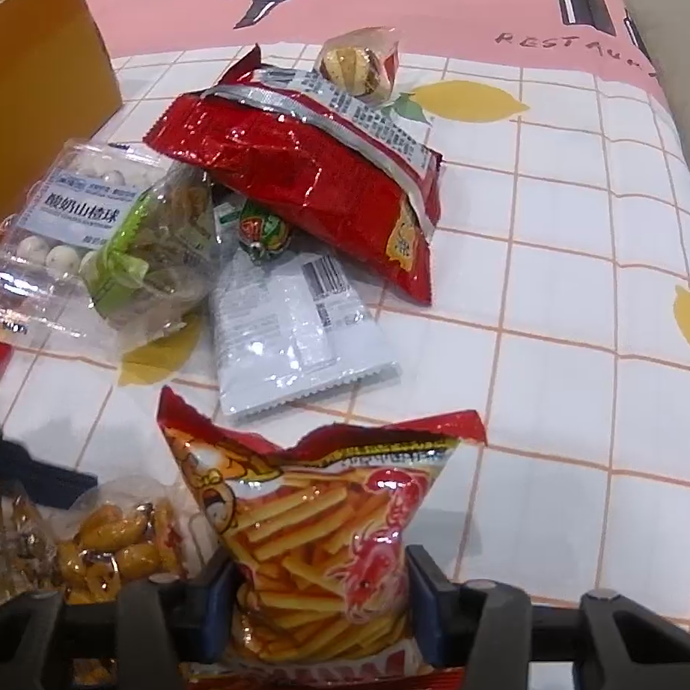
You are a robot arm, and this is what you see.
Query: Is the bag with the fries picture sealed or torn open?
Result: Looks sealed
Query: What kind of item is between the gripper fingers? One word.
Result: Snack
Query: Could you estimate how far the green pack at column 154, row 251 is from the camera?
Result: Approx. 21.3 centimetres.
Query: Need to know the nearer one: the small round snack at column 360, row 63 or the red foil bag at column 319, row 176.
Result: The red foil bag.
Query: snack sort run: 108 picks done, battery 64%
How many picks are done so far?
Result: 108 picks
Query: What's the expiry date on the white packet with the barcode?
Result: Can't tell from the photo
